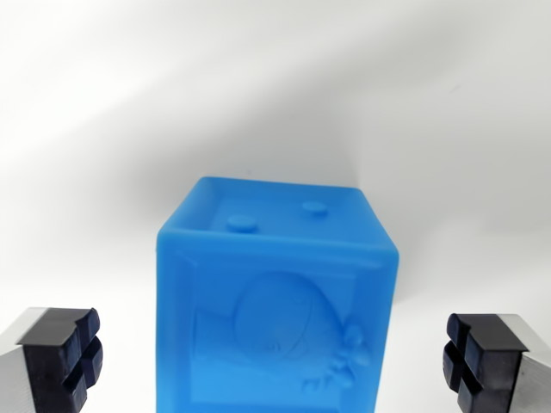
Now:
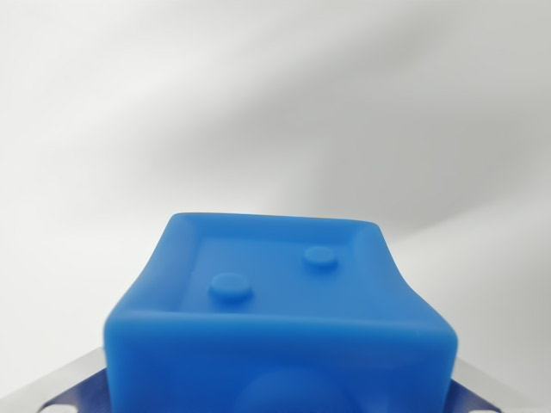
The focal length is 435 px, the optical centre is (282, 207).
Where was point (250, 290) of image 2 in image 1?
moved
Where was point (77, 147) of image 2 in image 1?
[80, 70]
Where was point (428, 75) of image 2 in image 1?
out of view
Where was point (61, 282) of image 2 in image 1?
[61, 264]
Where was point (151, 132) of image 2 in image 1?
[186, 46]
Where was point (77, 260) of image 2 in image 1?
[83, 233]
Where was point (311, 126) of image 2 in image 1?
[416, 34]
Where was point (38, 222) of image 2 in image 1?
[27, 180]
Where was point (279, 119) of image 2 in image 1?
[370, 22]
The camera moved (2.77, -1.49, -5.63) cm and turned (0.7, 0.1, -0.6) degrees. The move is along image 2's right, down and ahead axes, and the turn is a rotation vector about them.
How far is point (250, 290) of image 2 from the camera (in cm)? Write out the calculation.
In image 1: it moved, so can't triangulate
Estimated depth: about 7.7 cm
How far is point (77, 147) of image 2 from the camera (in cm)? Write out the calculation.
In image 1: (80, 70)
Lens distortion: small
With the camera's turn undone = (80, 70) rotated by (-0.7, -0.1, 0.6) degrees = (81, 74)
Disparity in y = 74 - 147 = -73 px
Pixels from centre = 74 - 207 = -133 px
Depth = (focal length * move down - pixels from centre * move ahead) / disparity = (435 * (-1.49) - (-133) * (-5.63)) / (-73) = (-648.15 - 748.79) / (-73) = -1396.94 / (-73) = 19.1 cm
